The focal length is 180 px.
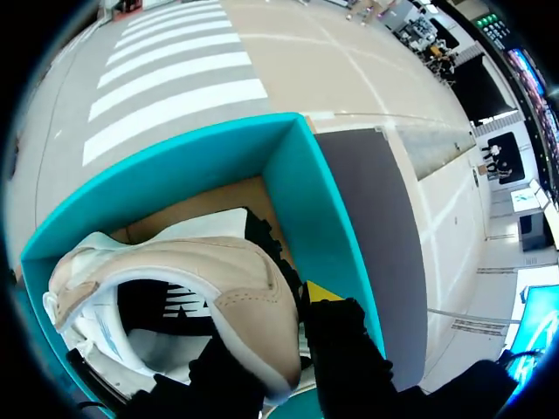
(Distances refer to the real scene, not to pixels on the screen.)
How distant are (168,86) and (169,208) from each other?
137.5cm

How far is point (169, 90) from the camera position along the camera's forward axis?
0.879 meters

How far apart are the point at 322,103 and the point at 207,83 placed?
3.056ft

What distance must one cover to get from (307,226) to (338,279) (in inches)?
2.37

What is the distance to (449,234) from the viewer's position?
1.862 metres

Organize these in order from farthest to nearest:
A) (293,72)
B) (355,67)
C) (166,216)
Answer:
1. (355,67)
2. (293,72)
3. (166,216)

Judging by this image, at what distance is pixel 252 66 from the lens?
1.133 metres

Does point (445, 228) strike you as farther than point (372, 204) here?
Yes

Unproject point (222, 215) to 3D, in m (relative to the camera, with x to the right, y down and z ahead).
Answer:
(-0.048, 0.000, 0.121)

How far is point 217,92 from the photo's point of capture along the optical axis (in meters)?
1.009

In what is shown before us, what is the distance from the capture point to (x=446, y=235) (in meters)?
1.818

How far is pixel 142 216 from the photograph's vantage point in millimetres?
179

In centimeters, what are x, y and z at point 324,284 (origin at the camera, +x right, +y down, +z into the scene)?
(3.6, 7.6, 19.0)

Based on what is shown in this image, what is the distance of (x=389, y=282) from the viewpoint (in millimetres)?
321

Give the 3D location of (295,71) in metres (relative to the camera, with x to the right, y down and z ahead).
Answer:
(0.035, -1.276, 1.268)

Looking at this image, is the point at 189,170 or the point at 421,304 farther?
the point at 421,304

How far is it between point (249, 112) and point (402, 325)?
1.339 m

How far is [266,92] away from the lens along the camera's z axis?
3.754 ft

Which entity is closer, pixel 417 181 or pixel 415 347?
pixel 415 347

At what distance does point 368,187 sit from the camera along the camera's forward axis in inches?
12.95

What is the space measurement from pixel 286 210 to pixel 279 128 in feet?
0.338

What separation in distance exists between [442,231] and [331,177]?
2.523 meters

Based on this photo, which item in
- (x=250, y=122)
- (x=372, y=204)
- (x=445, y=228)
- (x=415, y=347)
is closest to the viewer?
(x=250, y=122)
